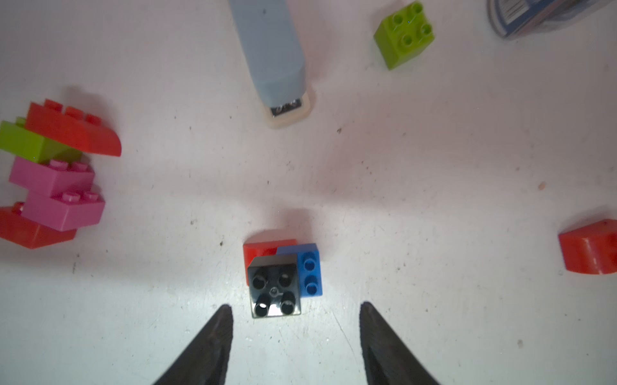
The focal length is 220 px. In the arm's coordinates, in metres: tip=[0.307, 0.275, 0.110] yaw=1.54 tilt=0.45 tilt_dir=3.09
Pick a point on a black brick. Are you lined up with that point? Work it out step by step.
Black brick: at (274, 288)
Where the gripper would land: (299, 275)
Offset right in the picture ≈ -0.017 m
Offset up in the picture ≈ -0.008 m
Picture right, in the arm's axes = (cos(yaw), sin(yaw)) = (cos(1.54), sin(1.54)) = (0.031, 1.000)
Picture up, in the arm's axes = (-sin(yaw), cos(yaw)) = (-1.000, 0.031)
Move = offset right × picture right + offset up × picture up = -0.017 × (0.031, 1.000) + (-0.008) × (-1.000, 0.031) = (0.007, -0.017) m
Target = tip + move = (0.307, 0.275) + (0.007, -0.017) = (0.314, 0.258) m
Length of the move = √(0.007² + (-0.017)²) = 0.018 m
Lined up (within 0.02 m)? 0.018 < 0.02, so yes
